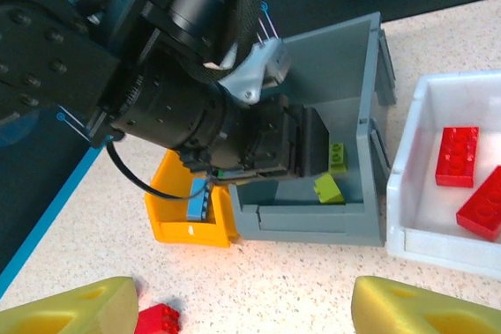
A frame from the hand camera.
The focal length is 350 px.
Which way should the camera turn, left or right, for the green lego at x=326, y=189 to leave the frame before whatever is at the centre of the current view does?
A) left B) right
A) left
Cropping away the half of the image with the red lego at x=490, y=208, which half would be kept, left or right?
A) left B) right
A) left
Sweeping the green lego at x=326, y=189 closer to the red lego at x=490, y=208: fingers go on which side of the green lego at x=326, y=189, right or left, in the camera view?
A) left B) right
A) left
